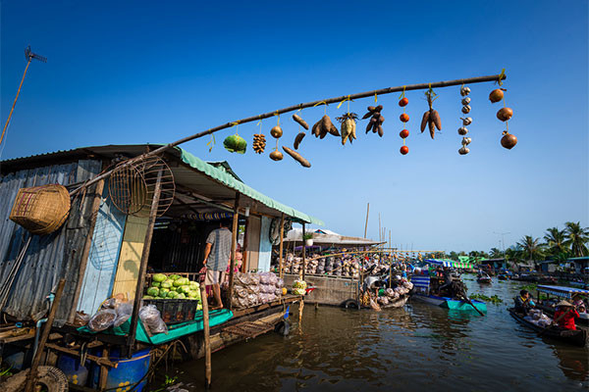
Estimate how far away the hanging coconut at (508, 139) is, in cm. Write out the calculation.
Edges: (501, 137), (516, 145)
Real span ≈ 17.7 cm
Span in the image = √((516 − 501)² + (145 − 137)²) = 17 px
Focal length ≈ 270 px
Distance from the camera = focal length × real span ÷ span in the image = 270 × 17.7 ÷ 17 = 281.1 cm
